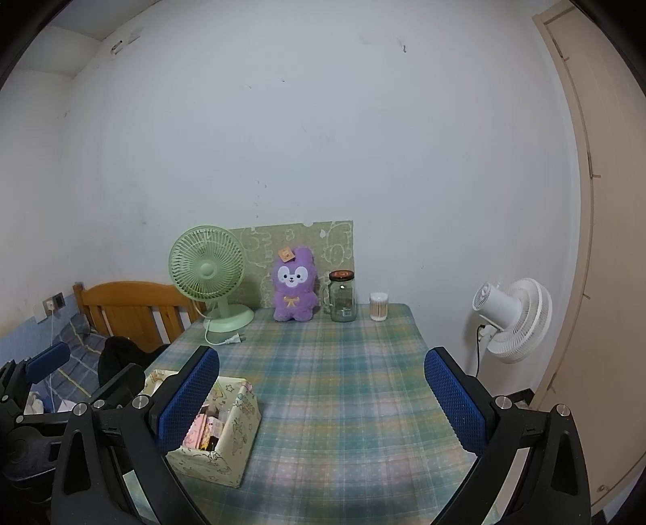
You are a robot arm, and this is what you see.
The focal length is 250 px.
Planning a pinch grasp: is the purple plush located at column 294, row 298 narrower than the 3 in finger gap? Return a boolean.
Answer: false
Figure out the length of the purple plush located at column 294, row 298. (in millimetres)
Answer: ~211 mm
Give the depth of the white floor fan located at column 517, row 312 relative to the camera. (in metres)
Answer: ~0.581 m
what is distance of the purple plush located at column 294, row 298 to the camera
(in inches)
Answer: ~28.3 in
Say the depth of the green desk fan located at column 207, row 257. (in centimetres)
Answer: ~59.9 cm
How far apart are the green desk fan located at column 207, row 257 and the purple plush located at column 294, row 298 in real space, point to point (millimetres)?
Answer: ~274 mm
